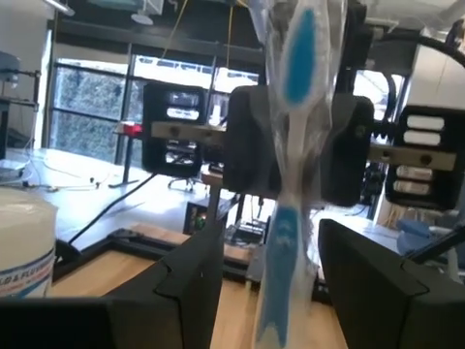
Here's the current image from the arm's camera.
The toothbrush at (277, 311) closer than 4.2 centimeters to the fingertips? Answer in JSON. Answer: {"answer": true}
